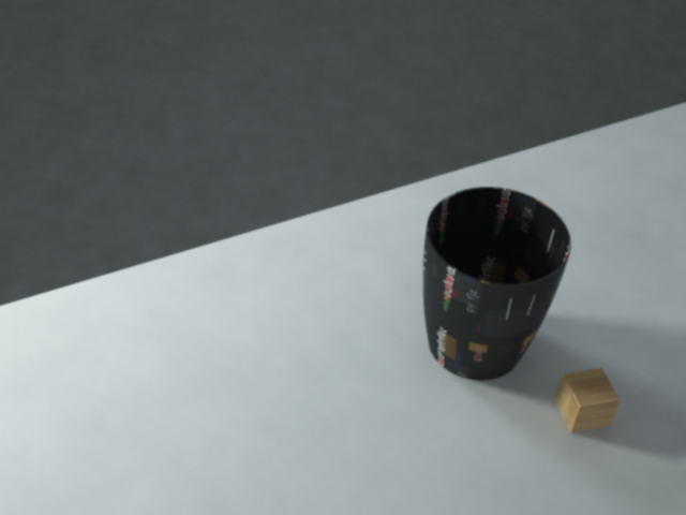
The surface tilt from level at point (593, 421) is 90°.
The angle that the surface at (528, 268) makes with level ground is 83°.
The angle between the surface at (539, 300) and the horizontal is 87°.
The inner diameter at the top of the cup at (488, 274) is 8.3 cm.
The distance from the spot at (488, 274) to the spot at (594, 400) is 11.4 cm.
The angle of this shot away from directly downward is 46°.
